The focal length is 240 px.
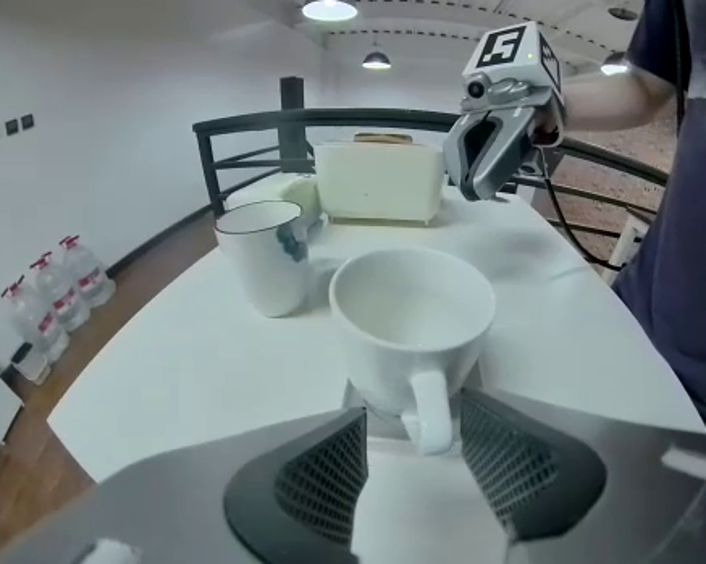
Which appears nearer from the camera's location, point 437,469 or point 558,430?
point 558,430

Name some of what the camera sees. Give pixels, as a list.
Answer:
- plain white cup (411, 325)

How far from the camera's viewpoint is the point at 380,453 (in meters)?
0.135

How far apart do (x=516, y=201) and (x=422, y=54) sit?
4.941m

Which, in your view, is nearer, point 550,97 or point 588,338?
point 550,97

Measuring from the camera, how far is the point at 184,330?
0.236 m

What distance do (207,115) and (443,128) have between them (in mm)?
2681

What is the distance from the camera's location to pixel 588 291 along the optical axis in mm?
233

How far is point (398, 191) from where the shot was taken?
36.5 cm

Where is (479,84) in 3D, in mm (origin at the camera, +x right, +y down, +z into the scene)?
(112, -193, 175)

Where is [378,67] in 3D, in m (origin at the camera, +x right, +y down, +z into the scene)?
(0.263, -3.596, 3.300)

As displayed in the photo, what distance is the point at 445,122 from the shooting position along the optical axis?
820 mm

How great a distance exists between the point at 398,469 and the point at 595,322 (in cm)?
26.5

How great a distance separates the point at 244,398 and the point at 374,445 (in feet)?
0.337

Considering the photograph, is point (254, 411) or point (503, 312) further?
point (503, 312)

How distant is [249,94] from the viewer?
2654mm

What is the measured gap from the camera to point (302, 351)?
0.692ft

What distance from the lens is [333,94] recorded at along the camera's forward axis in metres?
4.162
